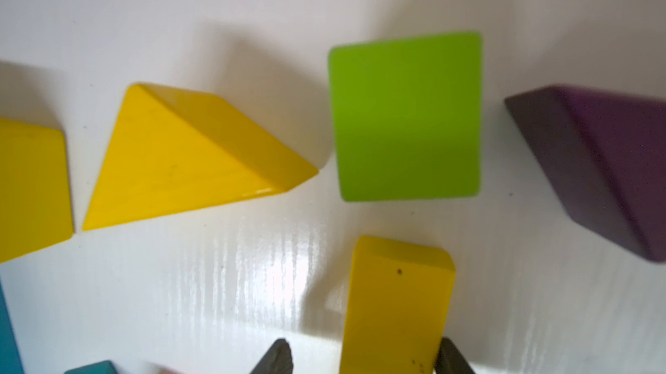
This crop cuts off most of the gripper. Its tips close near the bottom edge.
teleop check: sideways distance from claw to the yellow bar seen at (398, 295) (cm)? 1.1 right
